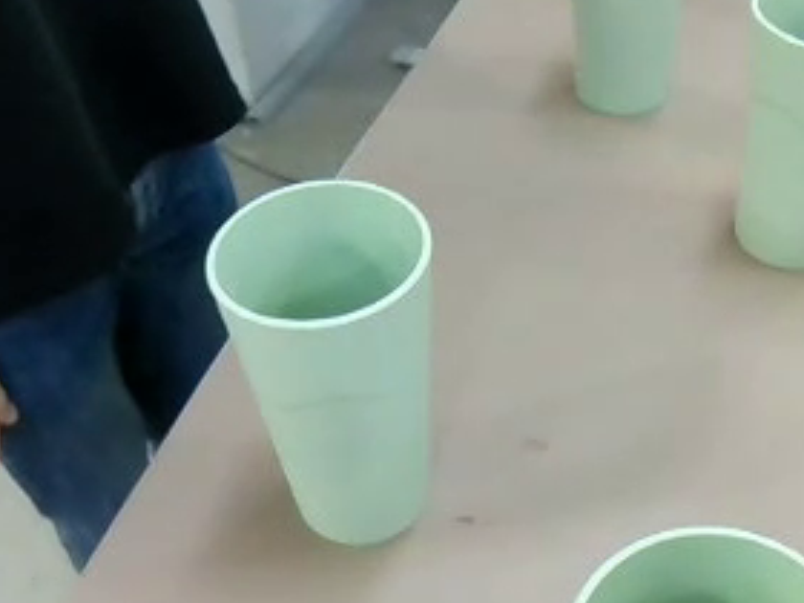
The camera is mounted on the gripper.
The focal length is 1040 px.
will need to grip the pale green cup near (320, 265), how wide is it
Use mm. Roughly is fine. 75mm
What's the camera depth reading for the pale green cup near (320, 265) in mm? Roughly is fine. 445mm
